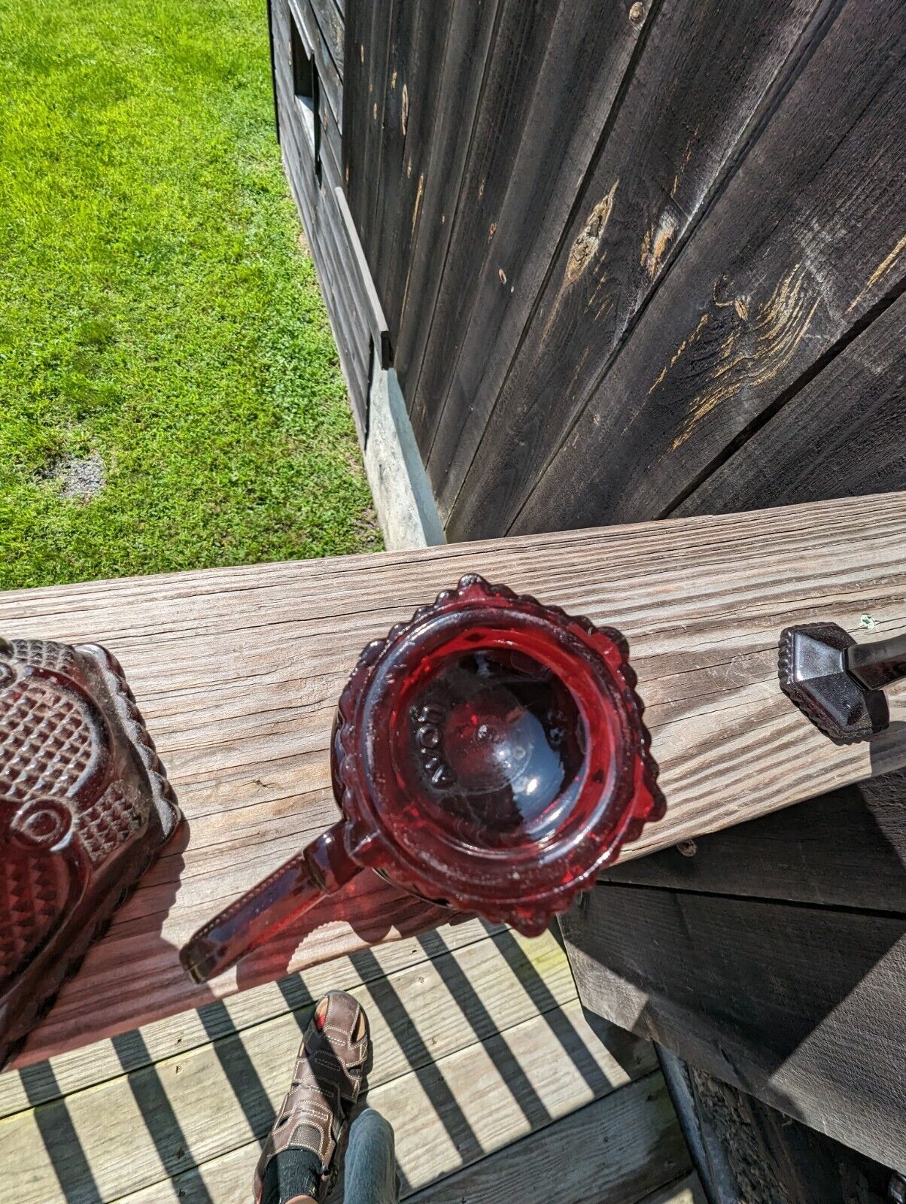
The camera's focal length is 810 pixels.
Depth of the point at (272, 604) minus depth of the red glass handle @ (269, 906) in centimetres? 11.7 cm
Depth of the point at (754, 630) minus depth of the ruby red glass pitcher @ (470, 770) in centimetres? 11.5 cm
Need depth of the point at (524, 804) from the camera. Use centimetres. 24.7 cm
